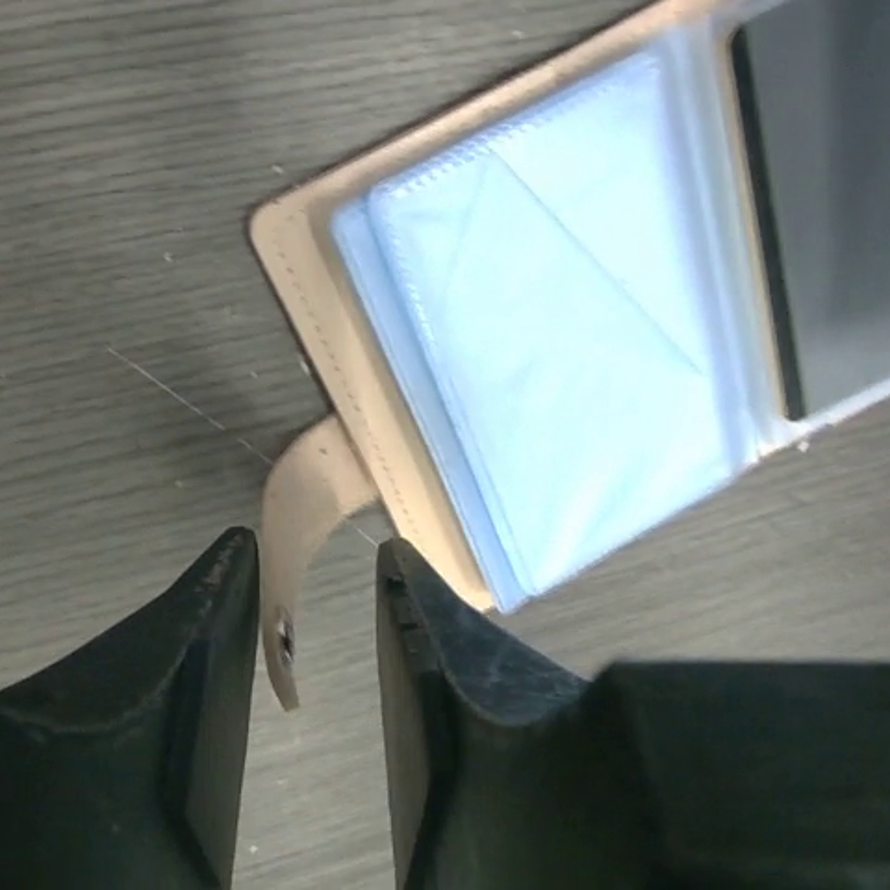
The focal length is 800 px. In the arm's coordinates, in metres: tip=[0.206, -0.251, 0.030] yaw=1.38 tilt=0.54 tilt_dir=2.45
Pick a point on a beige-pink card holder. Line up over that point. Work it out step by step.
Beige-pink card holder: at (356, 462)
Where the gripper would land: (296, 517)
Offset right in the picture ≈ 0.014 m
Offset up in the picture ≈ 0.009 m
Picture right, in the arm's axes = (cos(yaw), sin(yaw)) = (cos(1.38), sin(1.38)) = (0.190, 0.982)
Picture up, in the arm's axes = (-sin(yaw), cos(yaw)) = (-0.982, 0.190)
Move = offset right × picture right + offset up × picture up = 0.014 × (0.190, 0.982) + 0.009 × (-0.982, 0.190) = (-0.006, 0.015) m
Goal = tip + move = (0.206, -0.251) + (-0.006, 0.015) = (0.200, -0.236) m
Distance to move = √((-0.006)² + 0.015²) = 0.016 m
Lined up already (within 0.02 m)? 0.016 < 0.02, so yes
